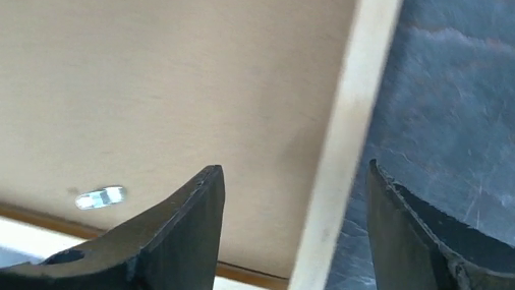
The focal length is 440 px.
State whether the clip appears left or right of the gripper.
Left

Checking: how far is the clip from my camera right now? Round it.
0.20 meters

